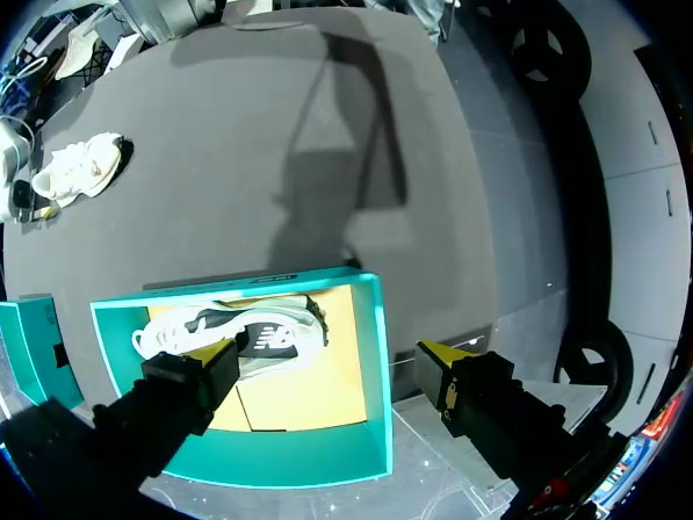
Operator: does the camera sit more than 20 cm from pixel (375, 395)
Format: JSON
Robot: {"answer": true}
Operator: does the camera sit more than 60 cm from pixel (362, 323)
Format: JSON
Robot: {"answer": false}
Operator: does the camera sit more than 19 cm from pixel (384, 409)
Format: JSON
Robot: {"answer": true}
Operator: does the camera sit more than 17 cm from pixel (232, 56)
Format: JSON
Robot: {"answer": true}
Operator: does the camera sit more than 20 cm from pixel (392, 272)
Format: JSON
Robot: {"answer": true}
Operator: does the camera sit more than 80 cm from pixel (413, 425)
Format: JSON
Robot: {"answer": false}
